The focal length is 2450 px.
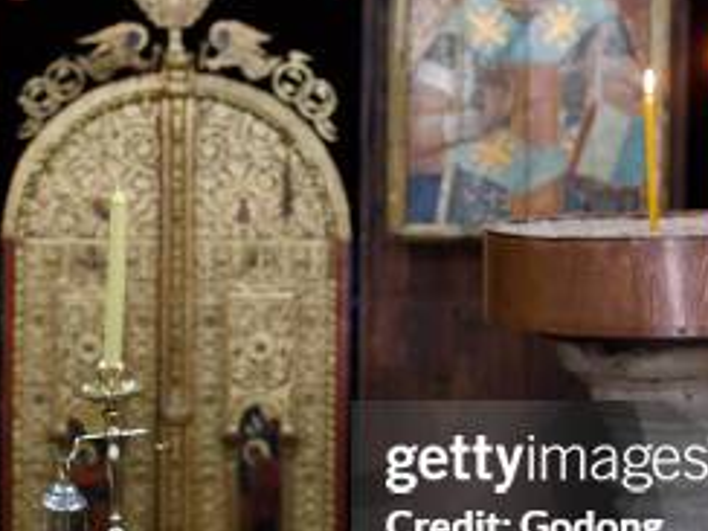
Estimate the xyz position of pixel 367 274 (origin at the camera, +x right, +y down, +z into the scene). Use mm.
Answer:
(27, 19, 5220)

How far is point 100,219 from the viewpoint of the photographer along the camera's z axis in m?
5.22

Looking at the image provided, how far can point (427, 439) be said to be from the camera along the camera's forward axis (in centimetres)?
531

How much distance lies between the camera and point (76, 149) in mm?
5190

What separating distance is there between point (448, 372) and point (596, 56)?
74 cm

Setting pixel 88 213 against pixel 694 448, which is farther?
pixel 88 213

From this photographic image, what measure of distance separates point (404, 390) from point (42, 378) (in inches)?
30.7

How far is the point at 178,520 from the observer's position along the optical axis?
5.29 m

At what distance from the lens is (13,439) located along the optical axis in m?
5.23

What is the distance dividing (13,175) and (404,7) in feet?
2.95

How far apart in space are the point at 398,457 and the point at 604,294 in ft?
5.26

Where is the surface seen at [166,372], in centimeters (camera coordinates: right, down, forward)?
(-40, 23, 524)

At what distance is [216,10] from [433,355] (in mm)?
869

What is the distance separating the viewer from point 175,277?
5232mm

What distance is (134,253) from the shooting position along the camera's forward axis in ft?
17.2

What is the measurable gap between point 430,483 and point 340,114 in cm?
86

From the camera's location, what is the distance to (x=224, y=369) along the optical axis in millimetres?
5265

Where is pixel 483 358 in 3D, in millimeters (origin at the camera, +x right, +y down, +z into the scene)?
(275, 198, 5251)

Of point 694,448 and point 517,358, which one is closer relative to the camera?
point 694,448

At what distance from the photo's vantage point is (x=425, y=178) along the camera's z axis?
203 inches
